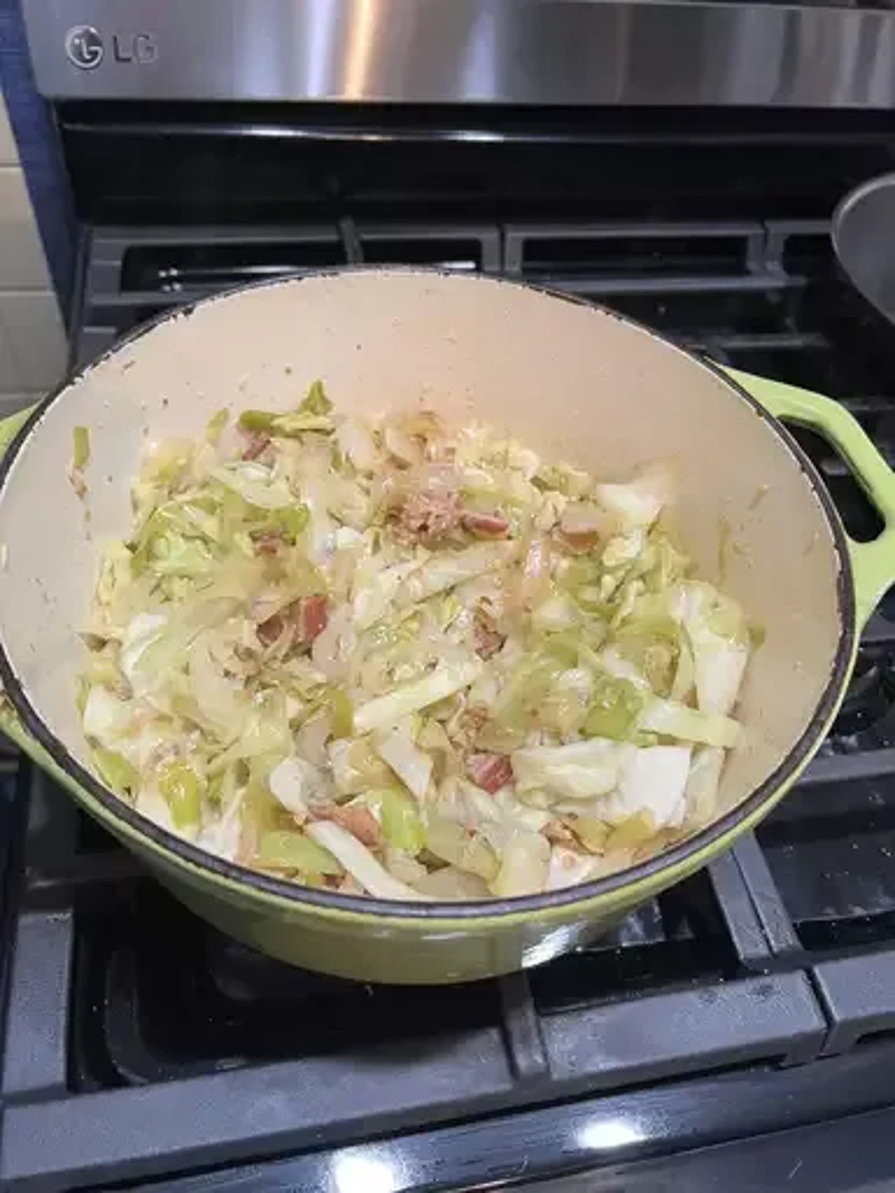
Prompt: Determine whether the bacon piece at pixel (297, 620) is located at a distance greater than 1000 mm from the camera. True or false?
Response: False.

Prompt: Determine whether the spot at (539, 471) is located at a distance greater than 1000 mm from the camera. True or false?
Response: False.

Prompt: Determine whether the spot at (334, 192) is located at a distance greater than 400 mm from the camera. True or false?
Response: True.

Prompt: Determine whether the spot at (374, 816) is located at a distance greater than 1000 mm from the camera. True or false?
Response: False.

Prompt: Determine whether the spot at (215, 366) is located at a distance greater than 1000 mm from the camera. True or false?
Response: False.

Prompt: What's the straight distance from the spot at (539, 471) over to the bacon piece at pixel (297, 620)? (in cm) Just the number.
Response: 11.9

